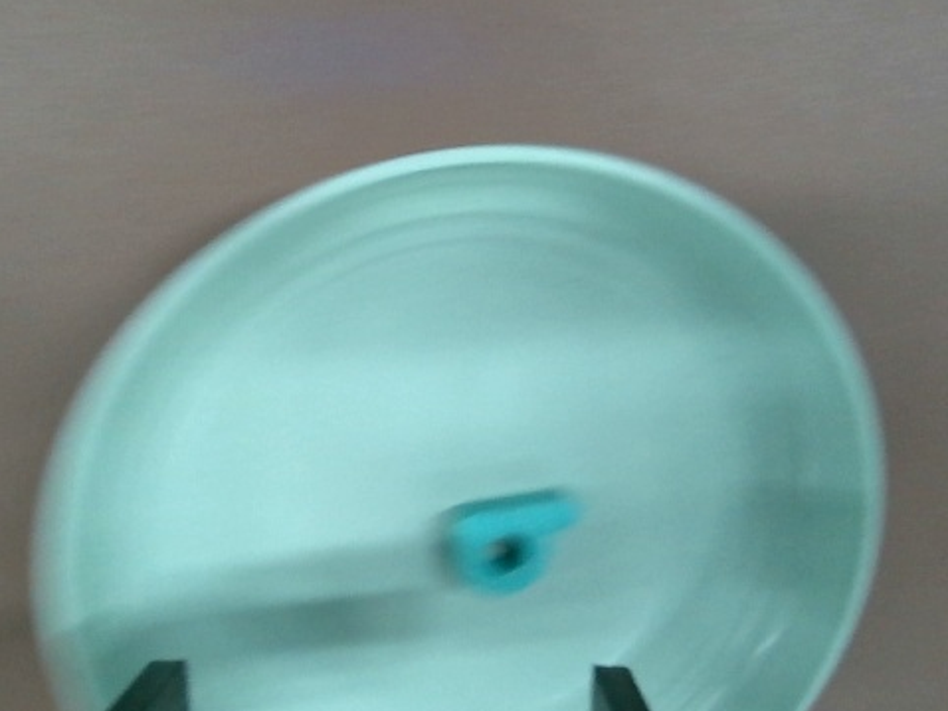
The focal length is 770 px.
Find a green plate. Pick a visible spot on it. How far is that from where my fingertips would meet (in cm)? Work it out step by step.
Where the fingertips would meet: at (396, 690), depth ≈ 16.4 cm
Green plate: at (444, 353), depth ≈ 18.5 cm
Forward = object depth − fingertip depth = 18.5 − 16.4 = 2.1 cm
Right of the fingertips ≈ 1.0 cm
Down from the fingertips ≈ -7.4 cm
Straight-line distance = √(forward² + right² + down²) = √(2.1² + 1.0² + (-7.4)²) = 7.8 cm
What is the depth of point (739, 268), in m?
0.17
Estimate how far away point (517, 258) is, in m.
0.18
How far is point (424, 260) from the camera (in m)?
0.17
